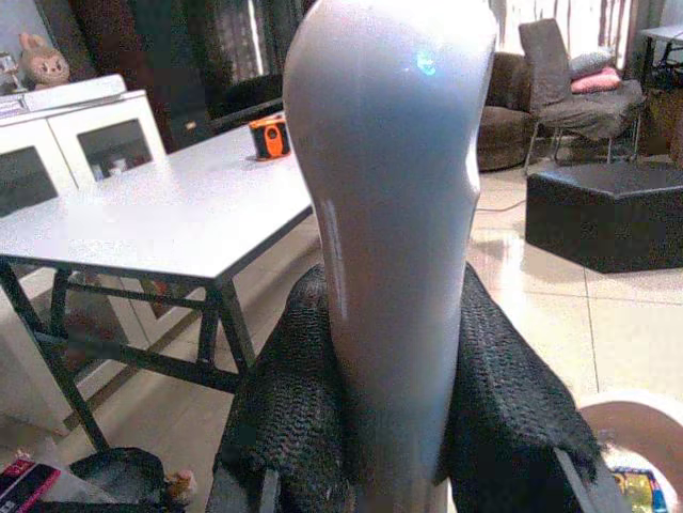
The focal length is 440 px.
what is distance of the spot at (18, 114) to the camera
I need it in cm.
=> Approx. 115.1 cm.
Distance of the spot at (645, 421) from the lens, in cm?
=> Approx. 57.2 cm.
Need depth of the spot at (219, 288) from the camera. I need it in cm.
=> Approx. 48.7 cm.
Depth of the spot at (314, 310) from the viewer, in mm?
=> Approx. 71 mm.
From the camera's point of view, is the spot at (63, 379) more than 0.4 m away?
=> Yes.
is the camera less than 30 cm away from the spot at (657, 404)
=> No.
